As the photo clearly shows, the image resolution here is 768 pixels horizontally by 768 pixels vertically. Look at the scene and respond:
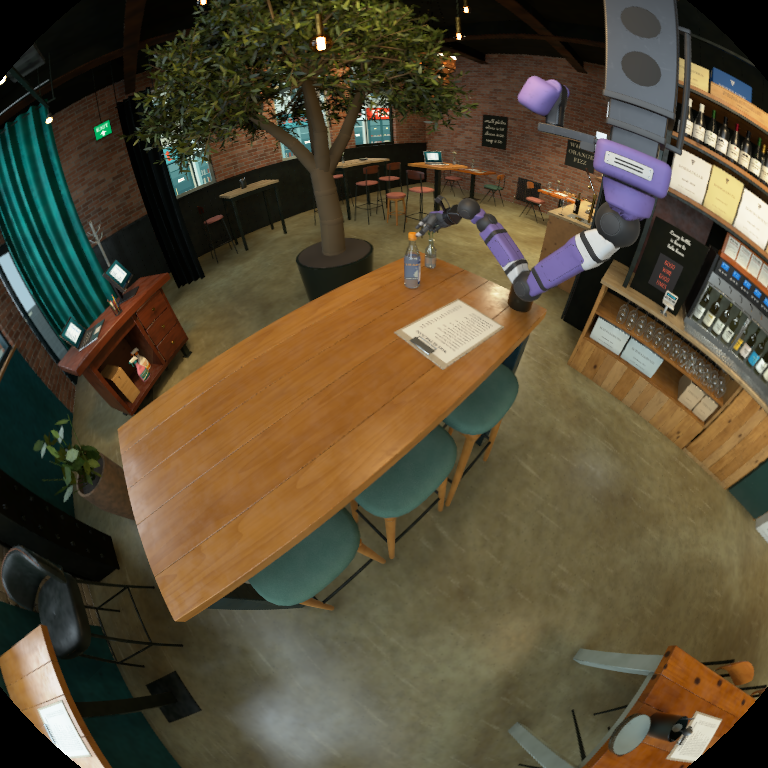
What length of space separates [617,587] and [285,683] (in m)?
1.977

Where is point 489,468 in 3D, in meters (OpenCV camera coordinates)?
(0.667, 0.534, 1.731)

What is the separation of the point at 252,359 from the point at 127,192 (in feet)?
17.484

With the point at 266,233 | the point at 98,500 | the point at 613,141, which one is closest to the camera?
the point at 613,141

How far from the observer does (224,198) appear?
12.691ft

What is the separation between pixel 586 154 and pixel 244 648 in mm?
8487

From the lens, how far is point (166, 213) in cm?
287.0

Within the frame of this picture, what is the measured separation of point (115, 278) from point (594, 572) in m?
4.094

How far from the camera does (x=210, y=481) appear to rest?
25.79 inches

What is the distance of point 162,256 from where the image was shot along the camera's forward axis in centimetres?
400.3

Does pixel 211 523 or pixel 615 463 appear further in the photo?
pixel 615 463

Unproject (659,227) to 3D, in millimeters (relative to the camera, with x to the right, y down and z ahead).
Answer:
(1841, -1046, 1145)

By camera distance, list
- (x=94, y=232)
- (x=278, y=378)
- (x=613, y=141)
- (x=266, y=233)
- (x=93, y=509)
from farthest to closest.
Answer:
1. (x=266, y=233)
2. (x=94, y=232)
3. (x=93, y=509)
4. (x=278, y=378)
5. (x=613, y=141)

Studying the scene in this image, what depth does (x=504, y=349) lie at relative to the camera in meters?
0.920

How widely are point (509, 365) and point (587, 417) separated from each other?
1.235 meters

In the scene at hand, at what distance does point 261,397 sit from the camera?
83.5 centimetres

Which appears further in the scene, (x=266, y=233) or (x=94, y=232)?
(x=266, y=233)

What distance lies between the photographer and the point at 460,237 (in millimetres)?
4126

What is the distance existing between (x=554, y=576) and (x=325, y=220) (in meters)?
3.234

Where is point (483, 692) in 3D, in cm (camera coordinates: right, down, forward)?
(50.9, 157.9, 84.5)

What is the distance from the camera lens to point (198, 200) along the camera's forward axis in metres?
3.896

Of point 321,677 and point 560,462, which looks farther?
point 560,462

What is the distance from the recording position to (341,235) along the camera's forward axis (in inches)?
100.84
